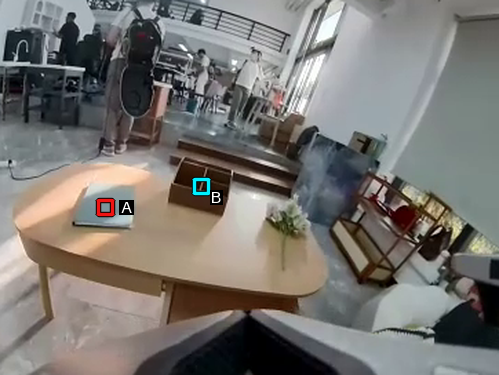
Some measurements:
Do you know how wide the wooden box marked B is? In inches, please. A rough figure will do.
8
